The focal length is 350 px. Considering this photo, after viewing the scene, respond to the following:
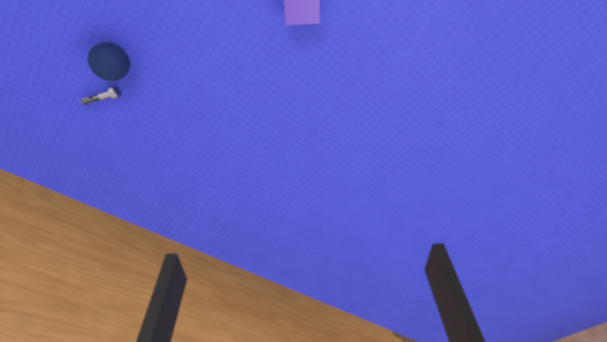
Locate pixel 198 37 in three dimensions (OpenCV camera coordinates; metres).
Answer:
(-0.117, -0.149, 0.395)

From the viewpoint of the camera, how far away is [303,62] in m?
0.416

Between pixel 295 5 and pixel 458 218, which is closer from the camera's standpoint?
pixel 295 5

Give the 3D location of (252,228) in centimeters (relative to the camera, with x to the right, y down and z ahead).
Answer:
(-8.8, 9.9, 61.0)

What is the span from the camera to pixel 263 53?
40.8 centimetres

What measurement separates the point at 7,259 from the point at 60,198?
0.182 m

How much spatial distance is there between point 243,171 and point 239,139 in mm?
59

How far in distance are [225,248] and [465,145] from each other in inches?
17.19

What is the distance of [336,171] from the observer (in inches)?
20.85

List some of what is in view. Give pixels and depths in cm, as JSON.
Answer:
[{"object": "block", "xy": [302, 11], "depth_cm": 34.7}, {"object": "ball", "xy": [108, 61], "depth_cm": 37.1}, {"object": "bolt", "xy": [111, 92], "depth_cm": 42.0}]

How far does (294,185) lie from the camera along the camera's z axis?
547mm

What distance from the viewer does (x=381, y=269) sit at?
2.301 feet

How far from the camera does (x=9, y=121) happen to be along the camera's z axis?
1.505 ft

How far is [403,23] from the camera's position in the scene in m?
0.390

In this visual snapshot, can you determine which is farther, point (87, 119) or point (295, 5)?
point (87, 119)

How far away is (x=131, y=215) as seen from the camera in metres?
0.581

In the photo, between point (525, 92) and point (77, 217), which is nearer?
point (525, 92)

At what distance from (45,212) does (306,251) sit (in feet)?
2.015
